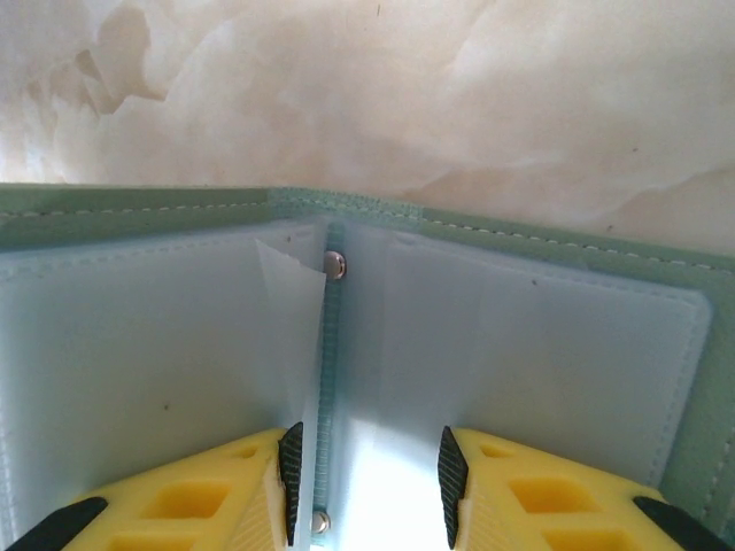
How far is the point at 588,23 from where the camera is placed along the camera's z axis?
7.0 cm

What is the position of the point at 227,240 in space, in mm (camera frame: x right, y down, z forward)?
(-24, -7, 77)

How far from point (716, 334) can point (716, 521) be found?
0.031 meters

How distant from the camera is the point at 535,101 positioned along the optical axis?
76 mm

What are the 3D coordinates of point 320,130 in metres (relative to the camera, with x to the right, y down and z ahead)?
(-0.010, -0.033, 0.101)

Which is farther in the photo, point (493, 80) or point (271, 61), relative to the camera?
point (271, 61)

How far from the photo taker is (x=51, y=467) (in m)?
0.062

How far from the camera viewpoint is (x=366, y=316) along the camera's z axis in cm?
9.9

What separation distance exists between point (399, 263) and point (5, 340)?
6.4cm

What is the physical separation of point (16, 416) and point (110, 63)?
0.118m

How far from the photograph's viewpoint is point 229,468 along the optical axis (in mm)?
72

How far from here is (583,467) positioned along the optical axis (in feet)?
0.233

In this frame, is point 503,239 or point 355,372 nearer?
point 503,239

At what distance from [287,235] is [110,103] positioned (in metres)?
0.095

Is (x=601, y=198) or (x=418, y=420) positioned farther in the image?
(x=418, y=420)

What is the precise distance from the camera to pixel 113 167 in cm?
14.6

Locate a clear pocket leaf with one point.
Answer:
[288,346]

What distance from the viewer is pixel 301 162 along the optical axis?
10.5 cm
